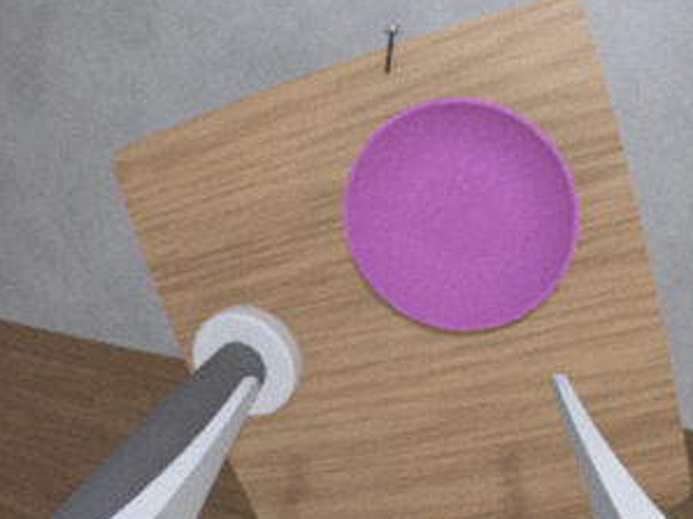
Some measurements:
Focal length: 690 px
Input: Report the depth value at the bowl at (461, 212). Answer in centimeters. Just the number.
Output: 46.3
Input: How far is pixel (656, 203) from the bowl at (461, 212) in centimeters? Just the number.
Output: 13.4
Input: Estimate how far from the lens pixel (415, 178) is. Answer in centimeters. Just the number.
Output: 46.6
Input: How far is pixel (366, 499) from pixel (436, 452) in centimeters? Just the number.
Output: 8.2
